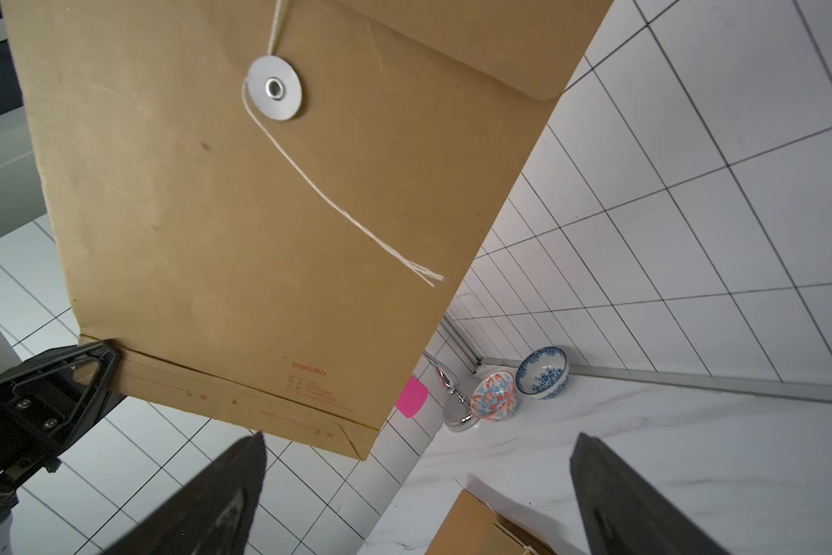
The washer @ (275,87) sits 16.2 cm from the gripper's fingertips.
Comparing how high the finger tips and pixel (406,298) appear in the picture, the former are lower.
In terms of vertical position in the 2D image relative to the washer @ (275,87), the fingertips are further down.
